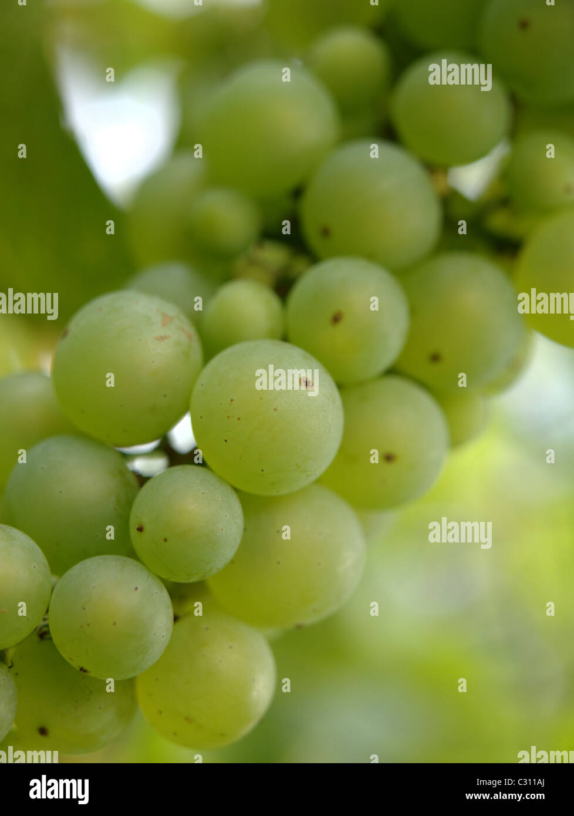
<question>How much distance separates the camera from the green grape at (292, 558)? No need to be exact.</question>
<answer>0.11 metres</answer>
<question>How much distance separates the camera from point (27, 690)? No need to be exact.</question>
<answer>0.10 metres</answer>
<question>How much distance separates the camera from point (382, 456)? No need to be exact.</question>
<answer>0.11 metres</answer>
